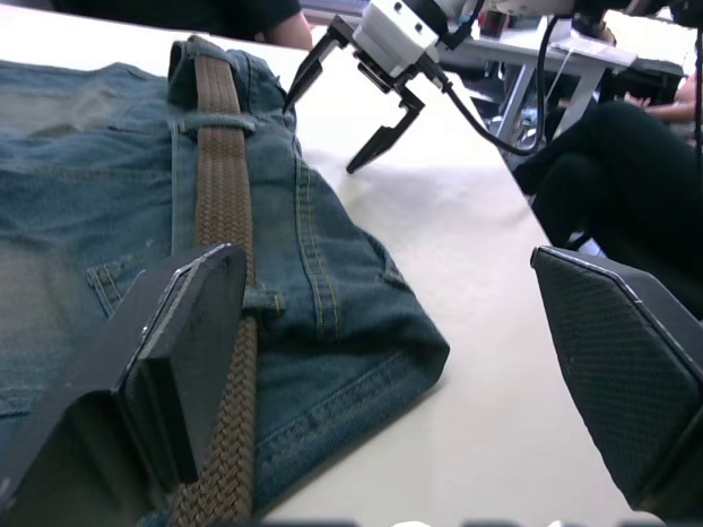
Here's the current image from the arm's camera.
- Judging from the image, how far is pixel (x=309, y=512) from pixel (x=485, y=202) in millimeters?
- 293 mm
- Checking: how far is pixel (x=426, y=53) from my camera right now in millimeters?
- 297 mm
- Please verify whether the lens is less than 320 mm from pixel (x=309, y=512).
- Yep
